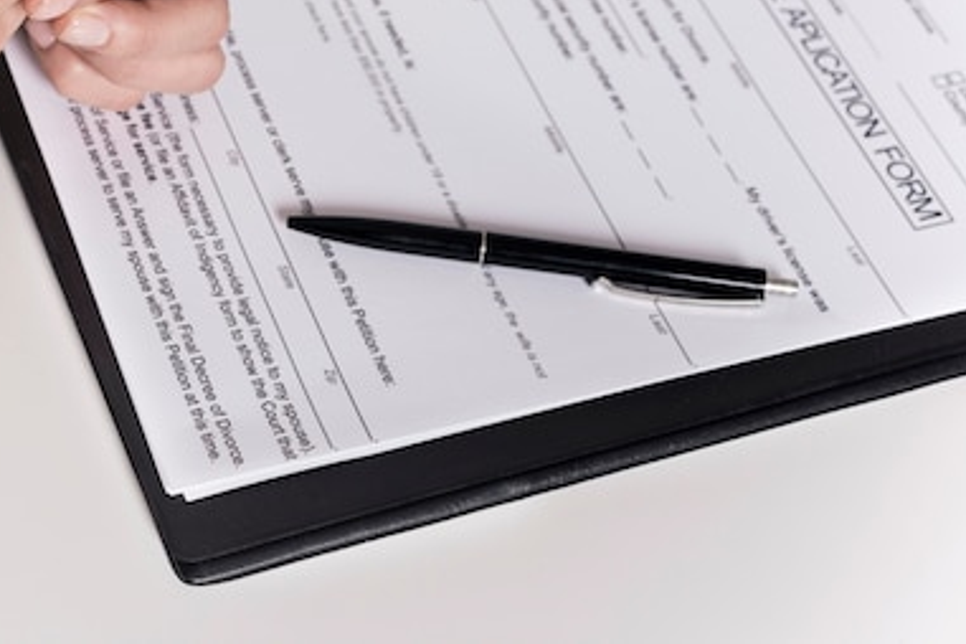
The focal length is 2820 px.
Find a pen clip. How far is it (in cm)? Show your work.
Position in the image: (660, 295)
Edges: (586, 282), (761, 302)
Span in pixels = √((761 − 586)² + (302 − 282)²) = 176 px
Actual span ≈ 4.5 cm
Depth = focal length × actual span / span in pixels = 2820 × 4.5 / 176 = 72.1 cm
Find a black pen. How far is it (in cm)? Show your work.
Position in the image: (556, 257)
Edges: (287, 221), (794, 292)
Span in pixels = √((794 − 287)² + (292 − 221)²) = 512 px
Actual span ≈ 13.0 cm
Depth = focal length × actual span / span in pixels = 2820 × 13.0 / 512 = 71.6 cm
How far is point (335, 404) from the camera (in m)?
0.685
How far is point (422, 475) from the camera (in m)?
0.681
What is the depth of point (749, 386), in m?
0.705
